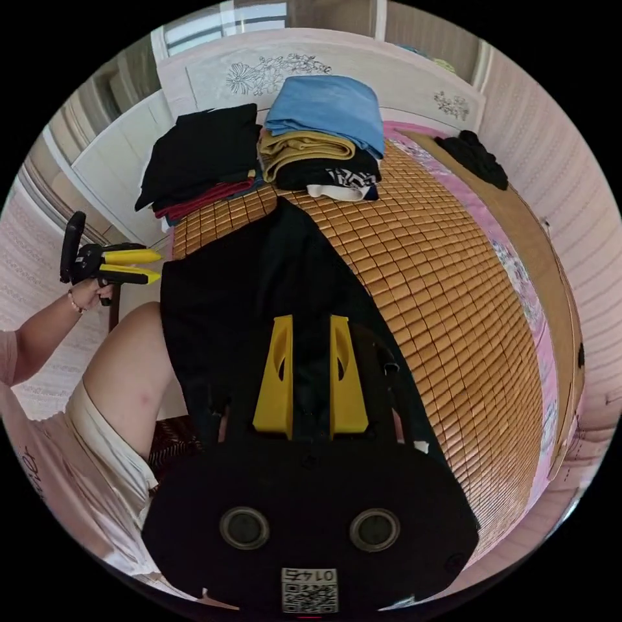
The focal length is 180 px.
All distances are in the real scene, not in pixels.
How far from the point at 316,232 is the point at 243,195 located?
247 millimetres

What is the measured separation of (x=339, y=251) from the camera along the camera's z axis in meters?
0.315

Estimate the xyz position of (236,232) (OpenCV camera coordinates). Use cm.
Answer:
(-16.3, -18.2, 34.1)

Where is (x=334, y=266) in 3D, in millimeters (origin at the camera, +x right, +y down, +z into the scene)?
(33, -90, 302)

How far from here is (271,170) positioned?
1.138 ft

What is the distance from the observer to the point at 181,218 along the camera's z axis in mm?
370

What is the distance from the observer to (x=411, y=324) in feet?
0.900

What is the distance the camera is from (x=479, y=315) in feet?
0.908

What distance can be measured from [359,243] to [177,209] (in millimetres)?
452

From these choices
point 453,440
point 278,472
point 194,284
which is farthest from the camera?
point 194,284

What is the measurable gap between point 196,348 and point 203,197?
1.171ft

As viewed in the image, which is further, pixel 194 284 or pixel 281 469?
pixel 194 284

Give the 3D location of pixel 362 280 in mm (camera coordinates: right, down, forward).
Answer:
(81, -67, 299)

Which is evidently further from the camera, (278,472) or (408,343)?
(408,343)

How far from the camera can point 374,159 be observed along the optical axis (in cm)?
29.7

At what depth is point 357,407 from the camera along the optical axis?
0.065 m

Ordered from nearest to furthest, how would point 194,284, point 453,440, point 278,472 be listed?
1. point 278,472
2. point 453,440
3. point 194,284

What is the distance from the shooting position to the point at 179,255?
1.090ft

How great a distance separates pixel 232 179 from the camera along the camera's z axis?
317 mm

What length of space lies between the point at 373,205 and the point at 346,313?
0.269 m

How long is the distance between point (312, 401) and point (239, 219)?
395mm

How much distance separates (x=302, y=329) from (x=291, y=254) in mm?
136

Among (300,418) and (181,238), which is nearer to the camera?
(300,418)
